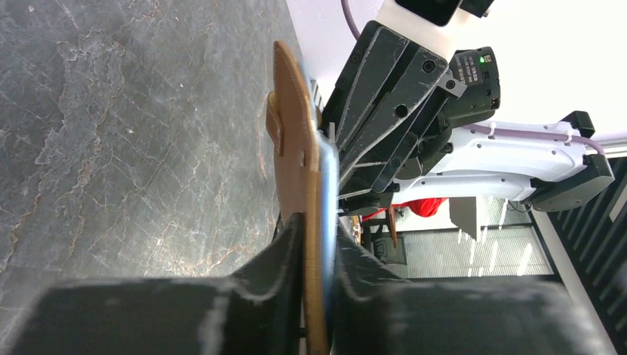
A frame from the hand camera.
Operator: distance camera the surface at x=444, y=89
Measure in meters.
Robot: I'd estimate 0.223 meters.
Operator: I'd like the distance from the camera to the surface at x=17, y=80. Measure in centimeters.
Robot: 14.8 centimeters.
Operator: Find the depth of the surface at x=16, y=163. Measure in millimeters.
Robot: Maybe 144 millimeters.
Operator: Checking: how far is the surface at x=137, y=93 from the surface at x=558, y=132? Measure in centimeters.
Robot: Approximately 44.0 centimeters.
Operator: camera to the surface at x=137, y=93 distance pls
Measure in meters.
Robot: Depth: 0.217 meters.
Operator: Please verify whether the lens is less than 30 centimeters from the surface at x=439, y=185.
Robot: No
